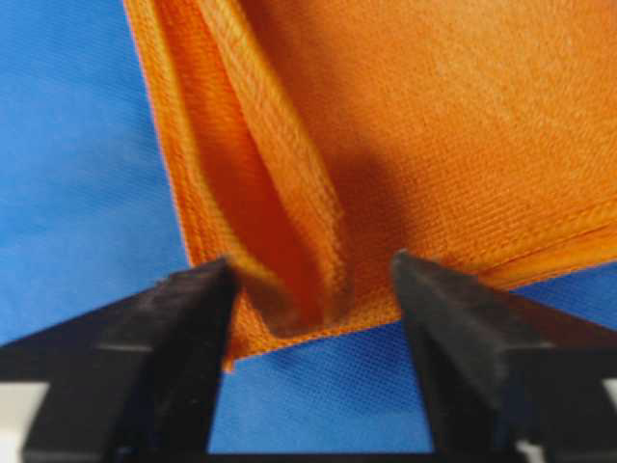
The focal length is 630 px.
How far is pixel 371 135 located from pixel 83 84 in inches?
4.03

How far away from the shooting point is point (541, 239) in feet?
0.621

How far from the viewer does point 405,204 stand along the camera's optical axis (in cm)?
19.3

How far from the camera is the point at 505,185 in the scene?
0.189 meters

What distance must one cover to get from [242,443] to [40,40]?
0.512 feet

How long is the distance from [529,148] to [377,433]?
0.101 meters

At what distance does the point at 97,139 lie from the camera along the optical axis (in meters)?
0.215

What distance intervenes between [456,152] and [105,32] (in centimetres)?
12.7

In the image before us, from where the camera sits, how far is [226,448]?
0.675 ft

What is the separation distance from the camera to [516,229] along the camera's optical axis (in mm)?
190

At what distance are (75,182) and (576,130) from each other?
16.3cm

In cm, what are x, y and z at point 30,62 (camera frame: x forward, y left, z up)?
(22.1, 9.7, 6.3)

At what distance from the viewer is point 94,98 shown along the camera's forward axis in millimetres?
216

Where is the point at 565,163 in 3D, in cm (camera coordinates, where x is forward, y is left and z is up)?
(18.8, -7.8, 2.3)

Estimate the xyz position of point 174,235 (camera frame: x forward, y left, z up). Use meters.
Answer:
(0.210, 0.044, 0.002)

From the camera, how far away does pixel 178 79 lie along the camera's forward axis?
0.608 ft

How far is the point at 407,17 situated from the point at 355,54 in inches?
0.78

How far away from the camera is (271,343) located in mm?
192
